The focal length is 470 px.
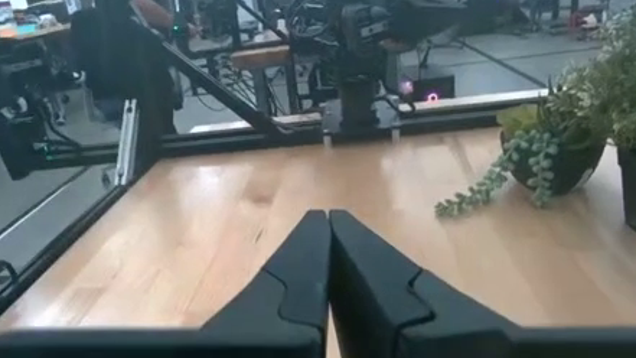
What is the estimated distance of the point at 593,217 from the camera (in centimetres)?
46.4

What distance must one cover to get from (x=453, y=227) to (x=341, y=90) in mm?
335

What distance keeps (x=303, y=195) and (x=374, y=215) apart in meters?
0.107

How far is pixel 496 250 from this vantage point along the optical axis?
1.427 ft

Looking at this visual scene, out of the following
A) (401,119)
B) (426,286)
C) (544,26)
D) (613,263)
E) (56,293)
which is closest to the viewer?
(426,286)

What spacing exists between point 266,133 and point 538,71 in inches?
141.70

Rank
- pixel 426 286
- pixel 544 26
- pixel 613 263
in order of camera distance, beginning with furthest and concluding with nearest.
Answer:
pixel 544 26
pixel 613 263
pixel 426 286

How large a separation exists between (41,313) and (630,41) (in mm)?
539

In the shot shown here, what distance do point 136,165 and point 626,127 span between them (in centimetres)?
64.6

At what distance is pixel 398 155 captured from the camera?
0.677 metres

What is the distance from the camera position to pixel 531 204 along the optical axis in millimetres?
501

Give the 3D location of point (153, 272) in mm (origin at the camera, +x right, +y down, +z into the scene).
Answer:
(-165, 93, 464)

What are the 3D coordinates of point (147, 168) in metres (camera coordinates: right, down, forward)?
(-0.282, -0.018, 0.759)

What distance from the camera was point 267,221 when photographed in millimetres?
535

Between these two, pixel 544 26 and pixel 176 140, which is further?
pixel 544 26

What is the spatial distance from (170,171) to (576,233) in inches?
21.75

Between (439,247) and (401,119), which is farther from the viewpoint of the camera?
(401,119)

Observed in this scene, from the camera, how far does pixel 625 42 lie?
34.9 cm

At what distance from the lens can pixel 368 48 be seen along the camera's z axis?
57.5cm

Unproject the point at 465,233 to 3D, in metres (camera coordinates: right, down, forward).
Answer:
(0.141, 0.052, 0.466)

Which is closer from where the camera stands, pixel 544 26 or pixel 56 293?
pixel 56 293

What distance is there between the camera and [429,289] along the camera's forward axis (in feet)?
0.226

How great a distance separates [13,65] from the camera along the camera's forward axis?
696mm
